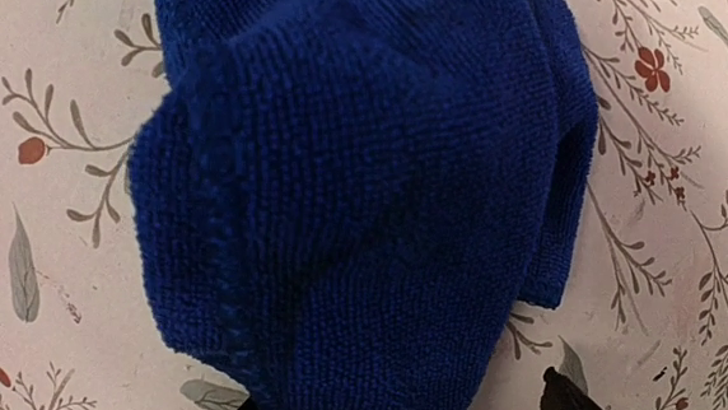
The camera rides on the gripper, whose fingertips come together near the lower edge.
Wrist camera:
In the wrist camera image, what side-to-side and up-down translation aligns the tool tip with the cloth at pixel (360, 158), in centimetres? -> 0.7 cm to the left; 6.9 cm up
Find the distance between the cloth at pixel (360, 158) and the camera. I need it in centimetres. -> 4.7 cm
